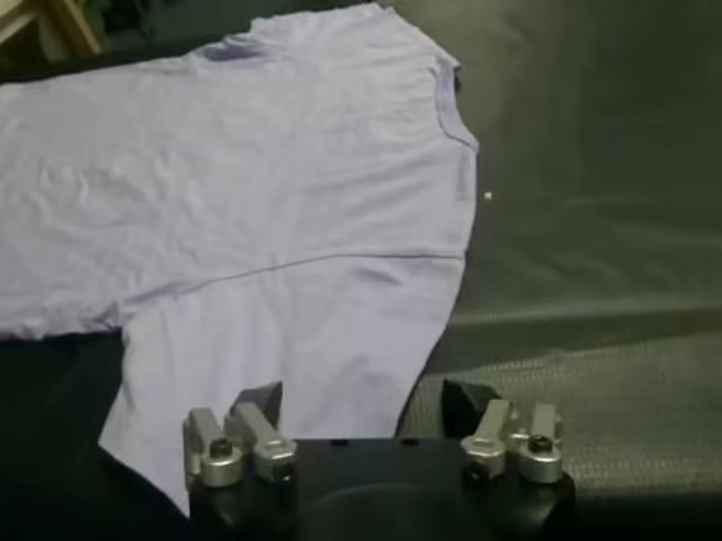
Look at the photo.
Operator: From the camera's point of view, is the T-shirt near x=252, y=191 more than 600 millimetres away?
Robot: no
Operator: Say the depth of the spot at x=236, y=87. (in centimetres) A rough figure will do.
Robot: 51 centimetres
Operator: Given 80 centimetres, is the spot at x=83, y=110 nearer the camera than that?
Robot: yes
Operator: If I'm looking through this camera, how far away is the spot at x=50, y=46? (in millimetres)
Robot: 1187 millimetres
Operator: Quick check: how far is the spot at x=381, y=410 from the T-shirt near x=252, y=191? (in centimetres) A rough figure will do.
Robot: 21 centimetres
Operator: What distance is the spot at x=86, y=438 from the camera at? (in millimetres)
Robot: 252 millimetres
